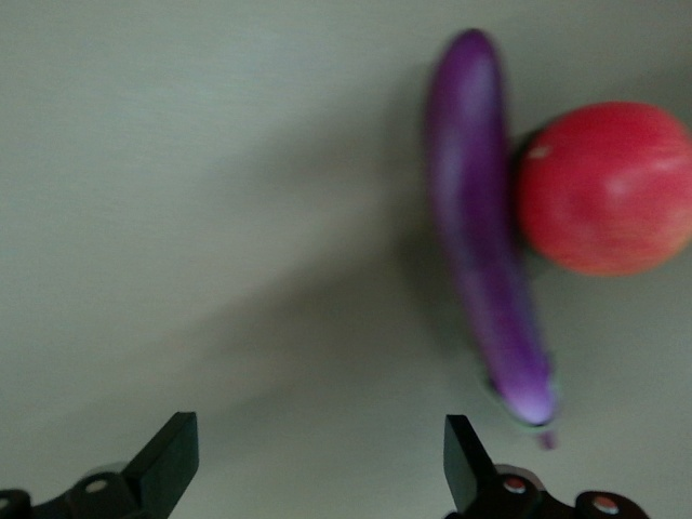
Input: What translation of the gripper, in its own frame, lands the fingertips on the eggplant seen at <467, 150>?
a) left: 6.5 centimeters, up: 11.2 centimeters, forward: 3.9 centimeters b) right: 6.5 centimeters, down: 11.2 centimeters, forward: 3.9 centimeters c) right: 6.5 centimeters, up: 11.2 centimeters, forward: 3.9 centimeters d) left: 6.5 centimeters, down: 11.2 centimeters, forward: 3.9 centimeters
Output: c
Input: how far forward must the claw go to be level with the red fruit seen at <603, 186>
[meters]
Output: 0.022 meters
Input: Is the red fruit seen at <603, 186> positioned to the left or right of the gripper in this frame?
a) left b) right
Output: b
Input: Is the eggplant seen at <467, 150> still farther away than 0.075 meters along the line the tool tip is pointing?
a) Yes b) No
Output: b
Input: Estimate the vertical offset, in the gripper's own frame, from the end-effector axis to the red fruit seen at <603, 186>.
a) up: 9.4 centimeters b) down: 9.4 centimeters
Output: a
